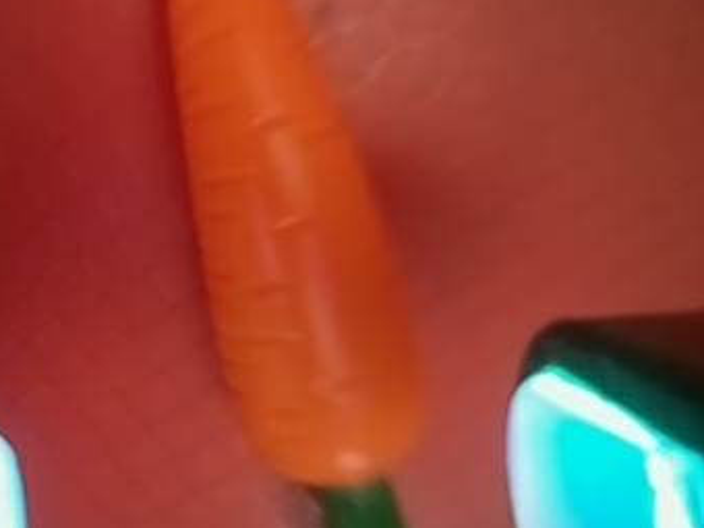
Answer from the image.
Point [56, 330] lies at roughly 118 mm from the camera.
The depth gap between point [7, 299] and the farther point [206, 502] is 23 mm.
For point [543, 303] versus point [77, 247], closer to the camera is point [77, 247].
